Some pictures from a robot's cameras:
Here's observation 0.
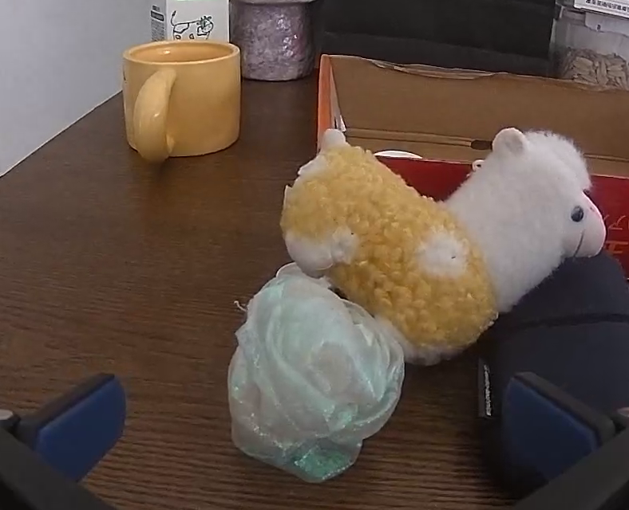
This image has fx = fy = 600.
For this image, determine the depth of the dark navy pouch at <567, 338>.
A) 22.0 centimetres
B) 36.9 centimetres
A
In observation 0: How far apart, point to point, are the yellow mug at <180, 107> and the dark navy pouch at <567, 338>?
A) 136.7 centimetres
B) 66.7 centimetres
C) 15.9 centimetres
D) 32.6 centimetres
D
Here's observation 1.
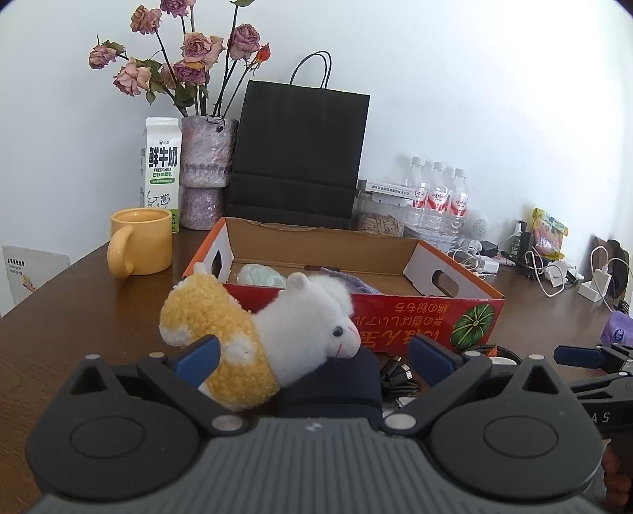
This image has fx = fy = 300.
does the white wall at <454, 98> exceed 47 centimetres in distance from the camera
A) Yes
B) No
A
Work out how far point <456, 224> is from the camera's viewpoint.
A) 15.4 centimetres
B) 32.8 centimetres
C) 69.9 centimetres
C
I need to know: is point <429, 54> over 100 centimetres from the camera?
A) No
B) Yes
A
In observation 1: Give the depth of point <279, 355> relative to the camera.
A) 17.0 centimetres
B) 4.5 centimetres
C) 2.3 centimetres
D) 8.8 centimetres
A
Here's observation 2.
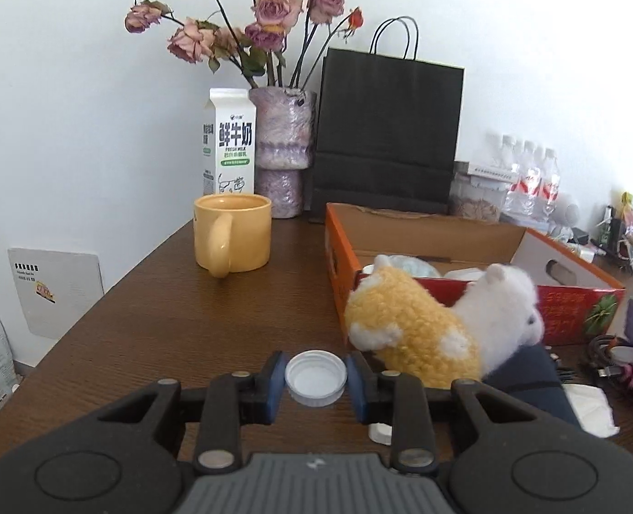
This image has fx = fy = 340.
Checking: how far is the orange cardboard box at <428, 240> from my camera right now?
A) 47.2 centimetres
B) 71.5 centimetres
A
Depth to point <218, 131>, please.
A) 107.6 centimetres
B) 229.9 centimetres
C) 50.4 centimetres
C
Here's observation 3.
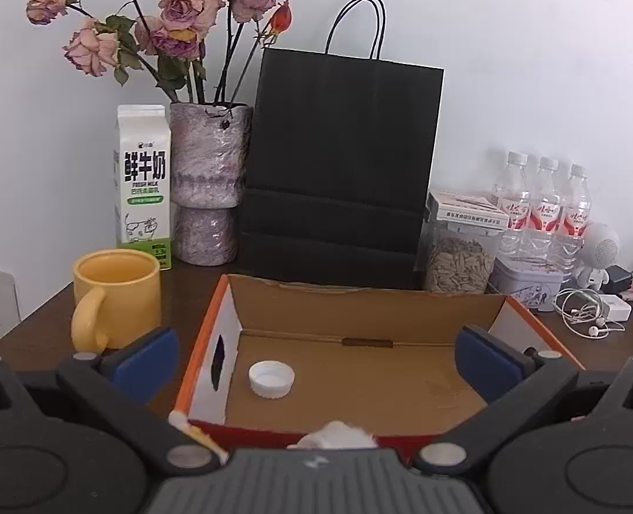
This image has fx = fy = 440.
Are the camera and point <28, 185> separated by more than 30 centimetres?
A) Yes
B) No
A
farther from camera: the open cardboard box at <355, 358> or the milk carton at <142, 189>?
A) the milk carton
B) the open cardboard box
A
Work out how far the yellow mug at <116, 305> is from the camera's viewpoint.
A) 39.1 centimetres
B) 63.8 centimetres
A
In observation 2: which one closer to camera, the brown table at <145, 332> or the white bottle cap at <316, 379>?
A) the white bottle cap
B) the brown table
A
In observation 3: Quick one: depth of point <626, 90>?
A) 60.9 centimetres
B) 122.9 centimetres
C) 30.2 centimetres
A
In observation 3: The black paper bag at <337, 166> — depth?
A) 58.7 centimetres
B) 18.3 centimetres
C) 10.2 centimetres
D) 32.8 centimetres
A
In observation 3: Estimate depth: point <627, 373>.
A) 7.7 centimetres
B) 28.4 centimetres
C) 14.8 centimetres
A
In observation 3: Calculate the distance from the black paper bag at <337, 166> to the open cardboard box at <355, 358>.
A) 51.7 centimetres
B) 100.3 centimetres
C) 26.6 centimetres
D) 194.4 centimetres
C
